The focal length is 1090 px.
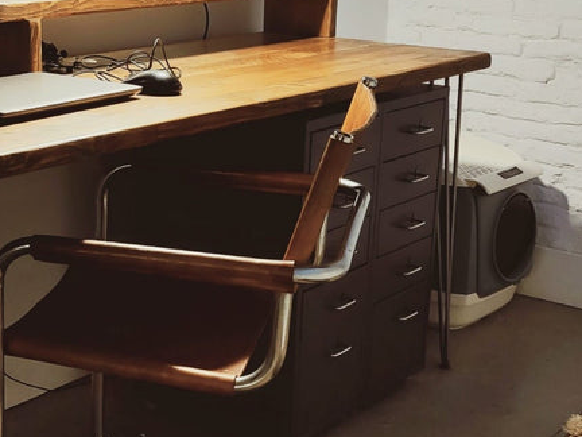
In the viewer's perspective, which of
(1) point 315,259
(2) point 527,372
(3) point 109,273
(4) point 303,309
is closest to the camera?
(1) point 315,259

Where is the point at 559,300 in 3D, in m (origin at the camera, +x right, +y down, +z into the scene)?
(0.79, 0.24, 3.30)

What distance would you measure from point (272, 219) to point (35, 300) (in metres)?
0.63

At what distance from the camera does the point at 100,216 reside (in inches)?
77.3

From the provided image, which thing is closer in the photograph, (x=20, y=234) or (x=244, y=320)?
(x=244, y=320)

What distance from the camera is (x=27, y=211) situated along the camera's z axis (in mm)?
2349

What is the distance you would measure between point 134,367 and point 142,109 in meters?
0.50

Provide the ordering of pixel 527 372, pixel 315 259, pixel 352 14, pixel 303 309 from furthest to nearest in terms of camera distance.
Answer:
1. pixel 352 14
2. pixel 527 372
3. pixel 303 309
4. pixel 315 259

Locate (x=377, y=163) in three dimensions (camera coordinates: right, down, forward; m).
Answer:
(0.18, -0.12, 2.34)

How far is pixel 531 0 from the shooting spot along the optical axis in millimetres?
3194

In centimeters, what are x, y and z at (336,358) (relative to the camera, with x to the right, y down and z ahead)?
(9, 29, 232)

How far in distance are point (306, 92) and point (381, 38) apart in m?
1.55

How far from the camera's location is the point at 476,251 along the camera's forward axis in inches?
115

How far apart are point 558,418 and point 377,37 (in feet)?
4.70

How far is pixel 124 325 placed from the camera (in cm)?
163

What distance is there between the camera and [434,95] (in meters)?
2.50

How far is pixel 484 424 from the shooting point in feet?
8.14

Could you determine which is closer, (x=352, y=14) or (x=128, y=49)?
(x=128, y=49)

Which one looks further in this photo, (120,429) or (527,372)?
(527,372)

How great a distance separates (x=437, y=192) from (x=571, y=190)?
80 centimetres

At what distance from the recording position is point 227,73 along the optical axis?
2.19 meters

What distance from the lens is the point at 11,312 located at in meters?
2.36

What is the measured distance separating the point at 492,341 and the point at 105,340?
1.64m
